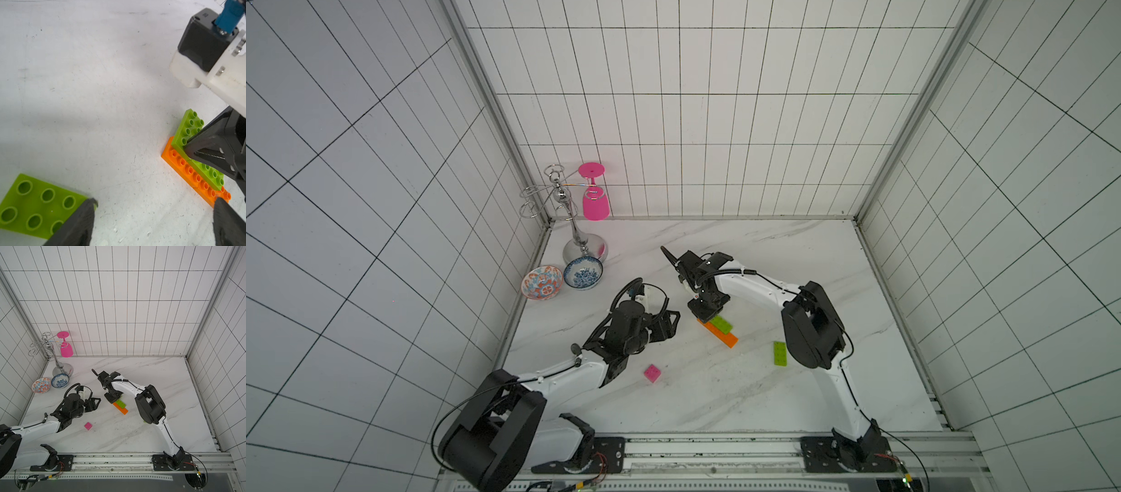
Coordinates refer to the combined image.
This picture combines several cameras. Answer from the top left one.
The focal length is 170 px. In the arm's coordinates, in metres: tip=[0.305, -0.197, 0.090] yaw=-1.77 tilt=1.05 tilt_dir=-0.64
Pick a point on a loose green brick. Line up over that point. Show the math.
Loose green brick: at (32, 205)
Spot straight below the gripper: (96, 199)
Error right in the picture ≈ -0.051 m
Error up in the picture ≈ -0.002 m
Picture right, in the arm's axes = (cos(yaw), sin(yaw)) = (cos(-1.77), sin(-1.77)) = (-0.198, -0.980)
Picture up, in the arm's axes = (-sin(yaw), cos(yaw)) = (0.980, -0.198)
Move = error right · picture right + error up · picture up = -0.051 · (-0.198, -0.980) + (-0.002) · (0.980, -0.198) = (0.008, 0.050) m
Target = tip + move = (0.305, -0.197) + (0.008, 0.050) = (0.313, -0.147) m
Distance to move = √(0.008² + 0.050²) = 0.051 m
Lined up already (within 0.02 m)? 0.051 ≥ 0.02, so no
